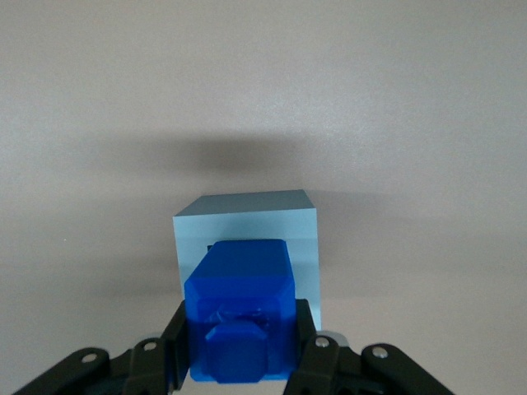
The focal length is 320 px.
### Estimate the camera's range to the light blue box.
20.0 cm

